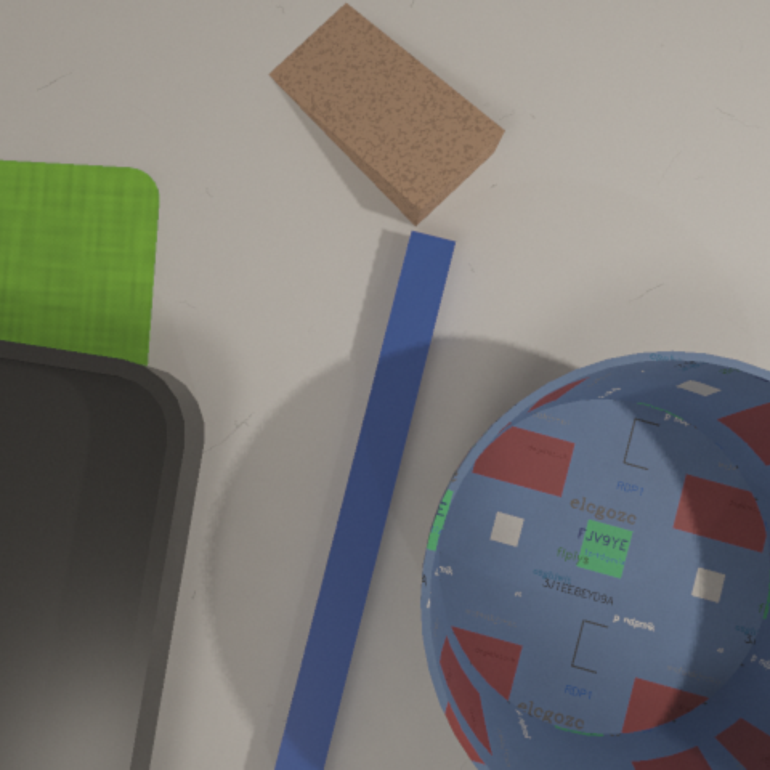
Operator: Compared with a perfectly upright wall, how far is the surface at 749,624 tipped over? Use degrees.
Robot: about 89°
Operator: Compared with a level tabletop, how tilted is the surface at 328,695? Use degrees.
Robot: about 0°
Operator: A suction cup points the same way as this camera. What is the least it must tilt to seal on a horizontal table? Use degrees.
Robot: about 4°
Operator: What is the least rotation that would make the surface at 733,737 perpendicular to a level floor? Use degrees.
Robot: about 10°
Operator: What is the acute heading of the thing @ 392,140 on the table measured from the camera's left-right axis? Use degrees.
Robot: about 46°
